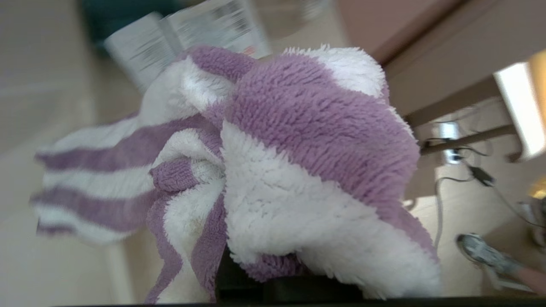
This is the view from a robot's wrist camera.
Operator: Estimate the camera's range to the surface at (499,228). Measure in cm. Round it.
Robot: I'd estimate 136 cm.
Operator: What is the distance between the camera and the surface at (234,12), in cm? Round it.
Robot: It's 38 cm away.
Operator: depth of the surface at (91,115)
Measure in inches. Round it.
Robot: 13 in or so.
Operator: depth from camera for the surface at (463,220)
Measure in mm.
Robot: Maybe 1332 mm.
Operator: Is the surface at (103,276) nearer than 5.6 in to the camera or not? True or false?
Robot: False
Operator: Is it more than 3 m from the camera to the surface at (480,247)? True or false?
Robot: False
